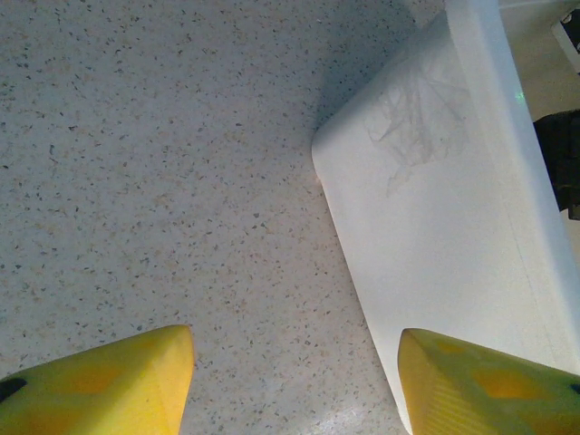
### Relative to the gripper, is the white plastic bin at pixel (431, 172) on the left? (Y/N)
N.

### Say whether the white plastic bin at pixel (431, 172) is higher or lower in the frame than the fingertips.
Higher.

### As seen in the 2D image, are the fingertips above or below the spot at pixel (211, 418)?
Above.

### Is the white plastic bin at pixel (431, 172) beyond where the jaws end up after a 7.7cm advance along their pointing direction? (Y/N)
Y.

